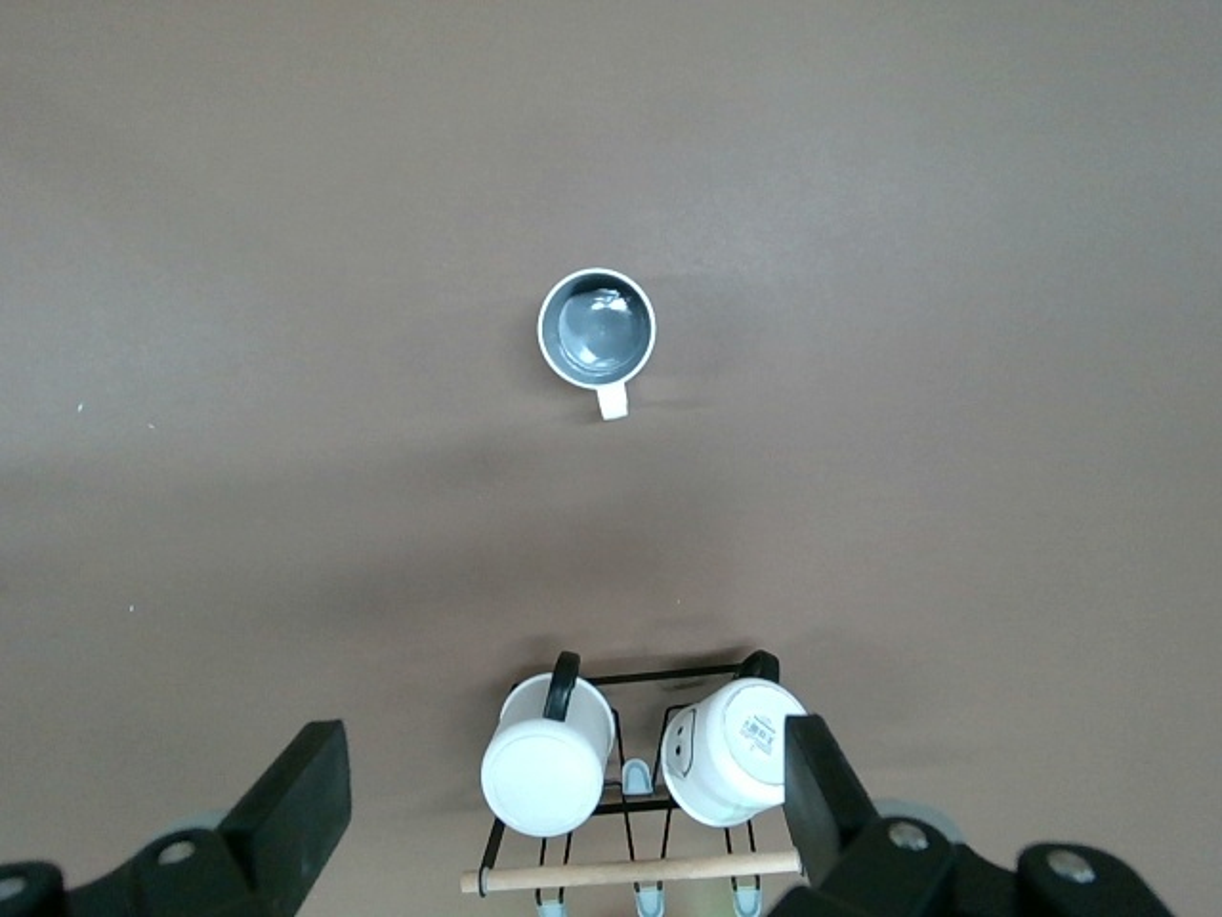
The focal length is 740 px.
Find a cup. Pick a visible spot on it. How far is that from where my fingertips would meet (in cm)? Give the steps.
Where the fingertips would meet: at (567, 730), depth ≈ 16.4 cm
Cup: at (545, 759), depth ≈ 52.2 cm
Forward = object depth - fingertip depth = 52.2 - 16.4 = 35.8 cm
Right of the fingertips ≈ -3.9 cm
Down from the fingertips ≈ 15.1 cm
Straight-line distance = sqrt(forward^2 + right^2 + down^2) = sqrt(35.8^2 + (-3.9)^2 + 15.1^2) = 39.0 cm
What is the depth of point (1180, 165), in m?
0.56
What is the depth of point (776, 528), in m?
0.63
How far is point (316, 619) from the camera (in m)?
0.66
